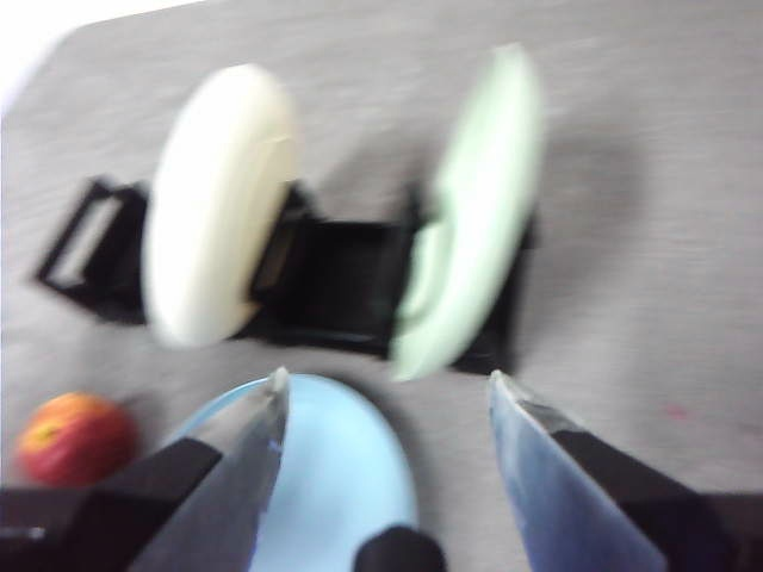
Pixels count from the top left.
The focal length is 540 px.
Input: Is the apple at (80, 437) inside 5 in of the manipulator's finger tips? True or false?
Output: false
Input: Is the blue plate at (346, 489) inside 6 in of the manipulator's finger tips? True or false?
Output: false
